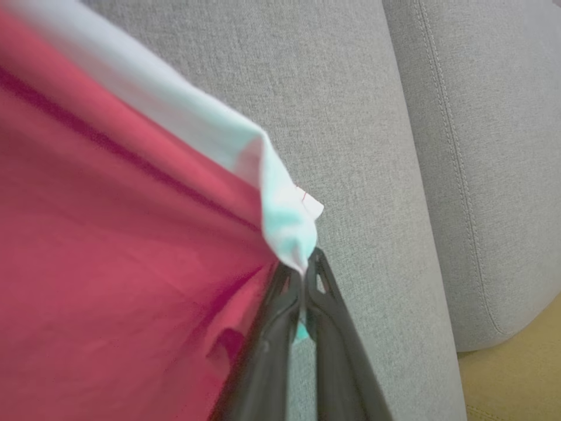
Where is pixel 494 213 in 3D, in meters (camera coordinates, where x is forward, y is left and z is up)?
(0.330, -0.259, -0.003)

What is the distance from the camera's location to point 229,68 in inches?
5.69

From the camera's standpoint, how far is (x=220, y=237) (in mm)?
122

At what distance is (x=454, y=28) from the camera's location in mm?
342

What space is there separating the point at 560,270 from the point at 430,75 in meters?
0.371

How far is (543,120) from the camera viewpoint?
39.2 centimetres

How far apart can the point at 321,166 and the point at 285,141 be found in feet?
0.083

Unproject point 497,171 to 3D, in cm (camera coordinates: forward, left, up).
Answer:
(33.5, -26.4, 4.9)

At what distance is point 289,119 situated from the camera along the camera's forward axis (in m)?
0.158

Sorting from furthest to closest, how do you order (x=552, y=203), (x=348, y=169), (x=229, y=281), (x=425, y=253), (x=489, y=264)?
(x=552, y=203) > (x=489, y=264) > (x=425, y=253) > (x=348, y=169) > (x=229, y=281)

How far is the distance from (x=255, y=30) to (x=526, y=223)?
0.399m

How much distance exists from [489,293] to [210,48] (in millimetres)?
387

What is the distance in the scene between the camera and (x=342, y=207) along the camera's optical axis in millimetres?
168

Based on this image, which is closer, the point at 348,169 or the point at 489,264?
the point at 348,169

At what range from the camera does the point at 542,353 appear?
362 mm

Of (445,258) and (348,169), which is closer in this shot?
(348,169)

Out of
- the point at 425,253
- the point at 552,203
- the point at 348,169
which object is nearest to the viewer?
the point at 348,169

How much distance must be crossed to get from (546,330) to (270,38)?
1.822 feet

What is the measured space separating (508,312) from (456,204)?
0.158 m

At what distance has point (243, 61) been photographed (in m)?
0.150

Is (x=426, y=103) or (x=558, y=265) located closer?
(x=426, y=103)

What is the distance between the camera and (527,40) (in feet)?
1.378

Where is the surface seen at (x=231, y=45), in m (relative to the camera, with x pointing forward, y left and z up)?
(0.148, 0.024, 0.080)
